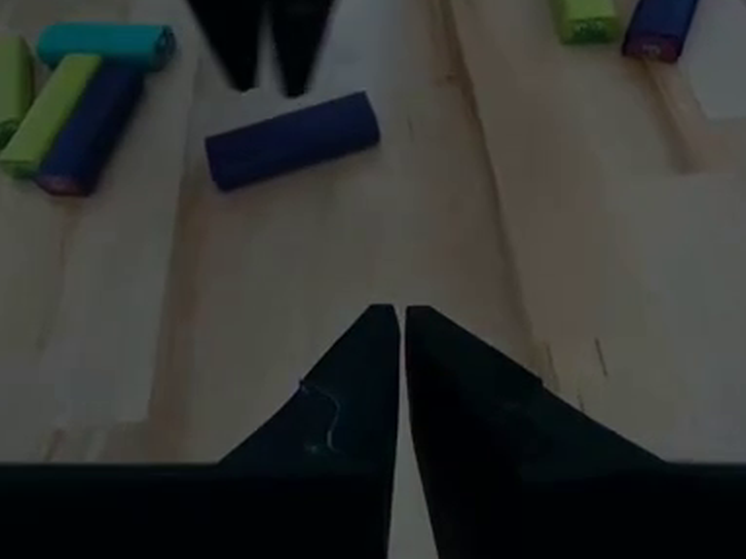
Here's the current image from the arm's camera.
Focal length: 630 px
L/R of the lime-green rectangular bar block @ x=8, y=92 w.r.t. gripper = left
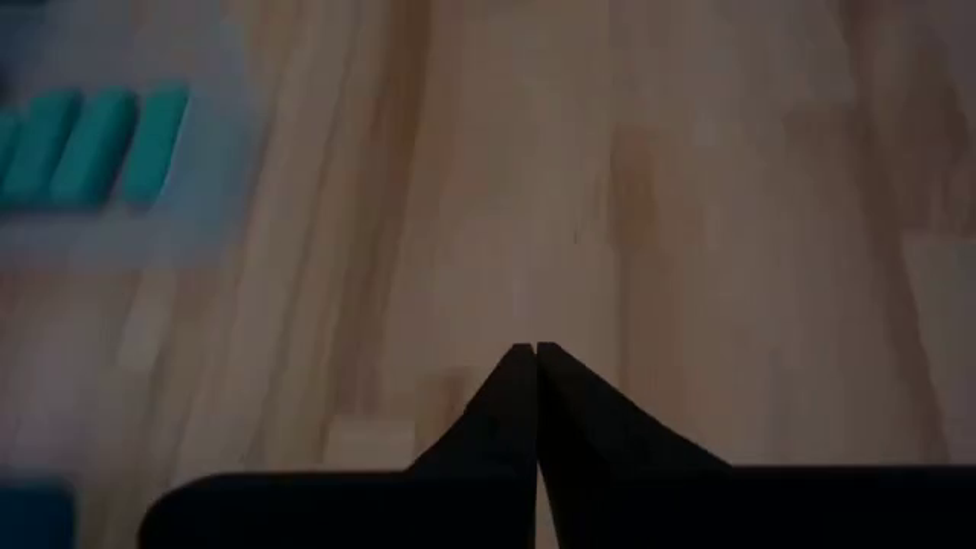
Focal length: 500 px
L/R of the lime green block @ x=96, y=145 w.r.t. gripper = left
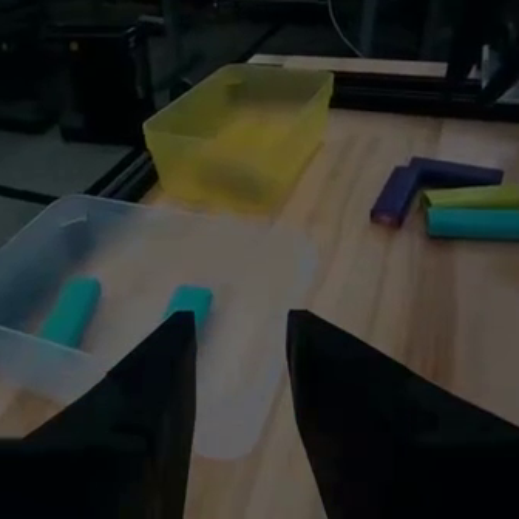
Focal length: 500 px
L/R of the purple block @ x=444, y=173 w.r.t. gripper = right
